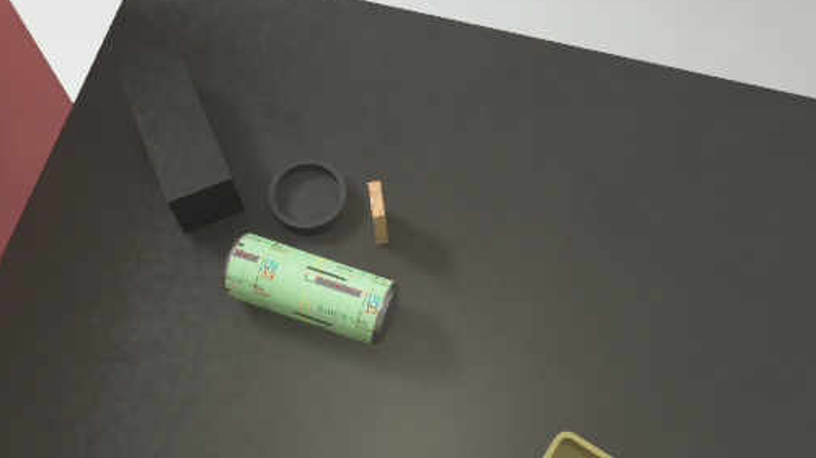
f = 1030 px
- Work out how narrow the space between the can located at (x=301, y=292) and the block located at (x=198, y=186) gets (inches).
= 1.5
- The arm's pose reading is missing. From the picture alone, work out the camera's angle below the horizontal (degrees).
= 65
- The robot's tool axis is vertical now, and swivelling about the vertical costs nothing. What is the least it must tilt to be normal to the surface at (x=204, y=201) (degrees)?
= 90
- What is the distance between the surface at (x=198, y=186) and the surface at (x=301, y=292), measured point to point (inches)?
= 4.8
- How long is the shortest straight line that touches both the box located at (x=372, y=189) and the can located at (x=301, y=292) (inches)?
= 1.5
